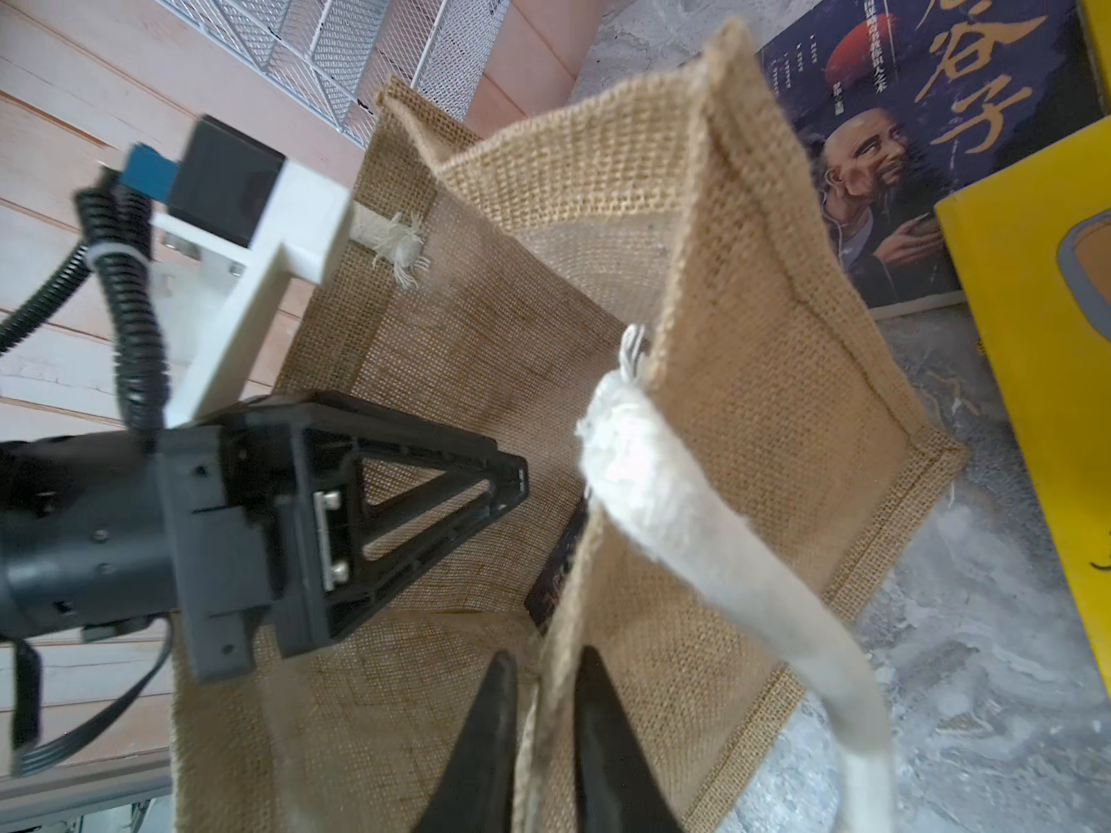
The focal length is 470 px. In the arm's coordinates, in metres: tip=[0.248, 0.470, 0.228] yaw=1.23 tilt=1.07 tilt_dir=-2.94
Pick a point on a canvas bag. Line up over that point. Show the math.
Canvas bag: pixel (633, 206)
Where the gripper would land: (839, 643)
Gap right in the image ≈ 0.036 m (as if seen from straight overhead; perspective puts the point's pixel left of the landing spot)
Gap up in the image ≈ 0.081 m
Image right, in the arm's axes = (cos(yaw), sin(yaw)) = (cos(1.23), sin(1.23)) = (0.334, 0.942)
Image up, in the arm's axes = (-sin(yaw), cos(yaw)) = (-0.942, 0.334)
Move = gap right * image right + gap up * image up = 0.036 * (0.334, 0.942) + 0.081 * (-0.942, 0.334) = (-0.064, 0.061) m
New position = tip + move = (0.248, 0.470) + (-0.064, 0.061) = (0.184, 0.531) m
Length of the move = sqrt((-0.064)^2 + 0.061^2) = 0.088 m
Lined up already (within 0.02 m)? 0.088 >= 0.02, so no
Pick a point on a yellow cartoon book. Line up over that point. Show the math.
Yellow cartoon book: pixel (1096, 238)
Where the gripper would land: (839, 643)
Gap right in the image ≈ 0.128 m
Gap up in the image ≈ 0.144 m
Image right, in the arm's axes = (cos(yaw), sin(yaw)) = (cos(1.23), sin(1.23)) = (0.334, 0.942)
Image up, in the arm's axes = (-sin(yaw), cos(yaw)) = (-0.942, 0.334)
Move = gap right * image right + gap up * image up = 0.128 * (0.334, 0.942) + 0.144 * (-0.942, 0.334) = (-0.093, 0.169) m
New position = tip + move = (0.248, 0.470) + (-0.093, 0.169) = (0.155, 0.639) m
Length of the move = sqrt((-0.093)^2 + 0.169^2) = 0.193 m
Lined up already (within 0.02 m)? 0.193 >= 0.02, so no
